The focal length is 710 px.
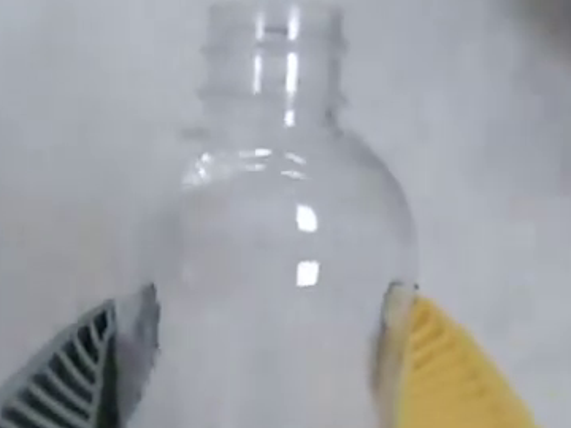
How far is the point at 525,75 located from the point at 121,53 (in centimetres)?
10.5

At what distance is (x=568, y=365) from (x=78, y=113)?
14.0 cm

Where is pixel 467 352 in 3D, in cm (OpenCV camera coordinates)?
(3.4, 2.6, 14.0)

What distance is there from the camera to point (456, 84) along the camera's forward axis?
185 mm

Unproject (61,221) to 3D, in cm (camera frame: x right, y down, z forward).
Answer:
(-6.1, 0.2, 19.0)

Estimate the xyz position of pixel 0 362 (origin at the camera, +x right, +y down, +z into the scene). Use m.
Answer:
(-0.076, 0.040, 0.188)

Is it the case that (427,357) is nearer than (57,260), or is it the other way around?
(427,357)

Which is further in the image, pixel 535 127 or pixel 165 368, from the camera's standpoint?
pixel 535 127

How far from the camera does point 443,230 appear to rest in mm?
183

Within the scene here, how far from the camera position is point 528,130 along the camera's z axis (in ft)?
0.60

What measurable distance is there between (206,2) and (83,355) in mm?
103

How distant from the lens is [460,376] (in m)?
0.13

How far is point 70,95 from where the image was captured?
19.2 centimetres

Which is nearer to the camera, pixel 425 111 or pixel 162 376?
pixel 162 376

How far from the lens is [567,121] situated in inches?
7.20

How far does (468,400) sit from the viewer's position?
5.02 inches

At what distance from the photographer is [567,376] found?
0.18 m

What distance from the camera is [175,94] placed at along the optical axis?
0.623 feet

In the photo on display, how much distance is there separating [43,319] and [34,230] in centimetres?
2.4
